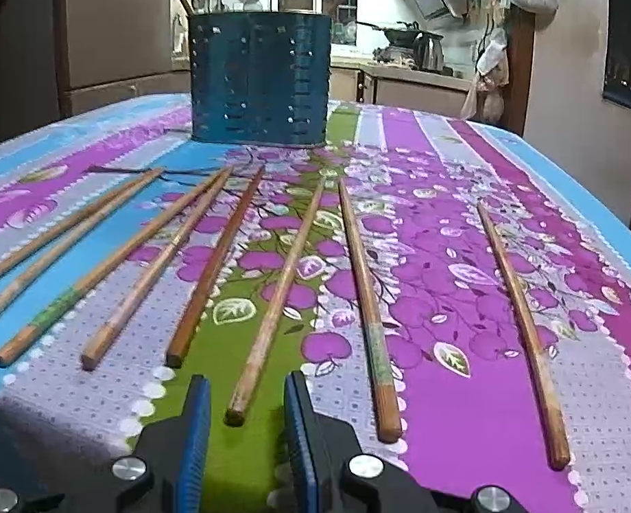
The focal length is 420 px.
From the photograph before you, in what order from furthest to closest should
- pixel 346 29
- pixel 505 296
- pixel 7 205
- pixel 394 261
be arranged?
1. pixel 346 29
2. pixel 7 205
3. pixel 394 261
4. pixel 505 296

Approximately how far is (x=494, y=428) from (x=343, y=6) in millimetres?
3846

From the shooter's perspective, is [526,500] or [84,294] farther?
[84,294]

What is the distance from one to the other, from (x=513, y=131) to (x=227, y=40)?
55.73 inches

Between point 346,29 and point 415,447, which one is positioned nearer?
point 415,447

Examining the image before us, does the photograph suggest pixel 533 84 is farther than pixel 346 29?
No

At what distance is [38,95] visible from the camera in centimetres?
86.7

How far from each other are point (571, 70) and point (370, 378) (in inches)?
67.78

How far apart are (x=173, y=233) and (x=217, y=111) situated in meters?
0.229

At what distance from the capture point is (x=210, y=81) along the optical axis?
1.314 feet

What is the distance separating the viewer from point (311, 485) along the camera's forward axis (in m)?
0.073

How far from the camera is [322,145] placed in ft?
1.426

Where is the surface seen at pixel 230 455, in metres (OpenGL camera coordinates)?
(-0.023, -0.057, -0.110)

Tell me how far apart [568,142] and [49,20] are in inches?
70.74

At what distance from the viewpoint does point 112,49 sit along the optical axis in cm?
98.4

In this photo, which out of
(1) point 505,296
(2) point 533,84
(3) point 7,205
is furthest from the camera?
(2) point 533,84

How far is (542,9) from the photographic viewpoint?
3.898 ft

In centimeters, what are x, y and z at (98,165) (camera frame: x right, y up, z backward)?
(-20.2, 9.1, -35.5)

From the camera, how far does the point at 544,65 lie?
1313 mm

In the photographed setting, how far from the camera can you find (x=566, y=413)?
133mm

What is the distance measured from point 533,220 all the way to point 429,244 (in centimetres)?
13.1

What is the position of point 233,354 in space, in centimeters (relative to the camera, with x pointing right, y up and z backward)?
(-3.0, -3.6, -15.0)

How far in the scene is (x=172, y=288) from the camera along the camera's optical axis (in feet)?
0.605
